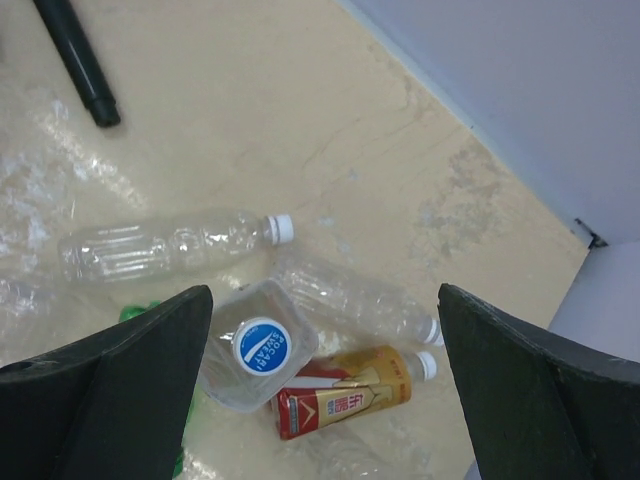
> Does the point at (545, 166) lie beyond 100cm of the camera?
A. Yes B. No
B
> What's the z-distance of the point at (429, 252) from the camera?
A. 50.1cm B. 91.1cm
A
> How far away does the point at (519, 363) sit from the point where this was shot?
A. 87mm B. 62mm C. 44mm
A
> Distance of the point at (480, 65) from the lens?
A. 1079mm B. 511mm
B
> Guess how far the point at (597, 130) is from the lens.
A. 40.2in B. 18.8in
B
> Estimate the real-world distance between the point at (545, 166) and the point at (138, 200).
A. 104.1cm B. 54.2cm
B
